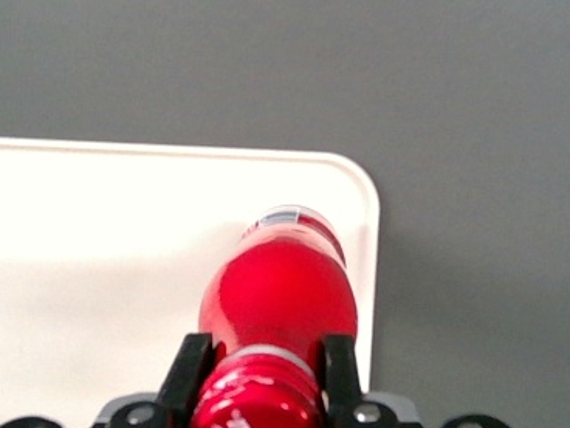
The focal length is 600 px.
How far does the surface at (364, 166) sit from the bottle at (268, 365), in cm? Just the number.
25.5
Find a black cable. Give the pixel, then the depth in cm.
not found
